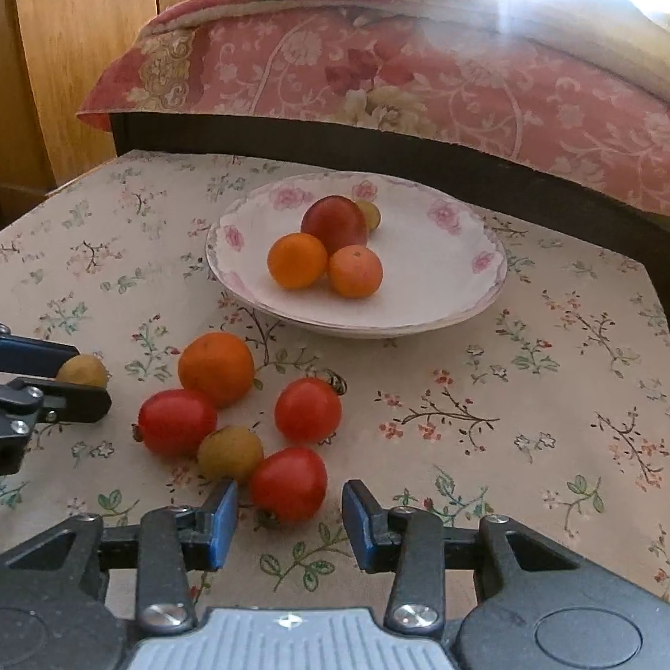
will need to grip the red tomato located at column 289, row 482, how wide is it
Approximately 2.8 centimeters
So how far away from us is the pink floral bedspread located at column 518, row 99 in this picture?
Approximately 24.3 centimeters
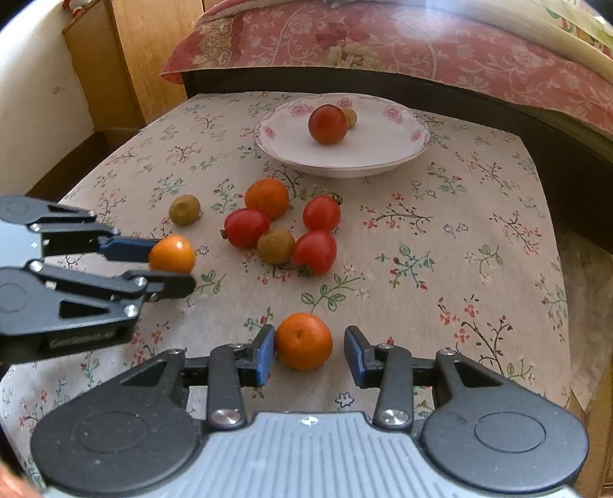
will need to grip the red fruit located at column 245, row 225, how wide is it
Approximately 2.9 centimeters
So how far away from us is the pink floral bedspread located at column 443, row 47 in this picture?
Approximately 26.0 centimeters
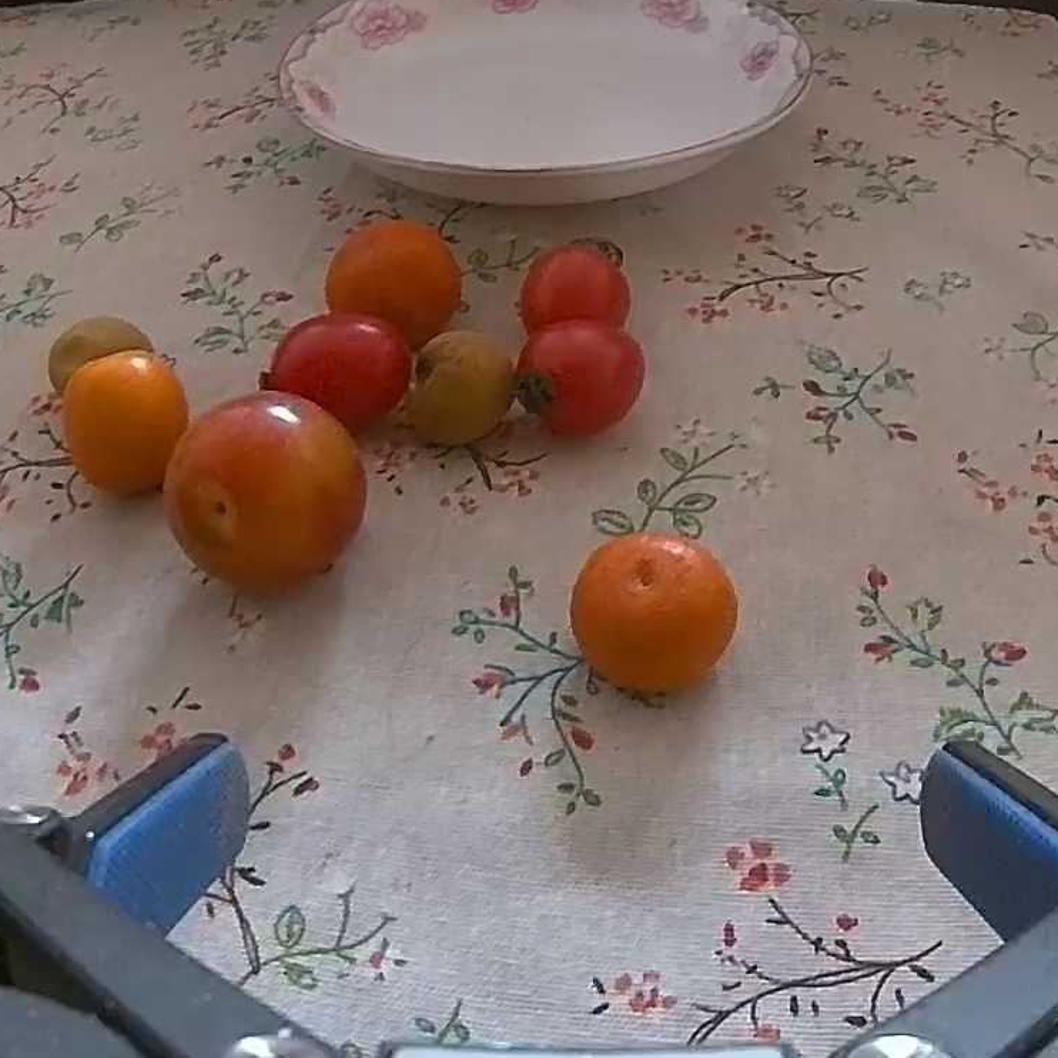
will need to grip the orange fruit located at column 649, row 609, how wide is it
Approximately 3.2 centimeters
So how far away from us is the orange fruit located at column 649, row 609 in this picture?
Approximately 19.9 centimeters
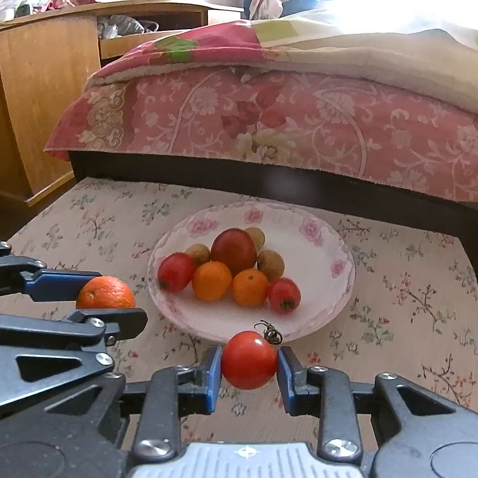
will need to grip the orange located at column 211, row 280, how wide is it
Approximately 3.2 centimeters
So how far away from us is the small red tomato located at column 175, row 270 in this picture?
Approximately 25.9 centimeters
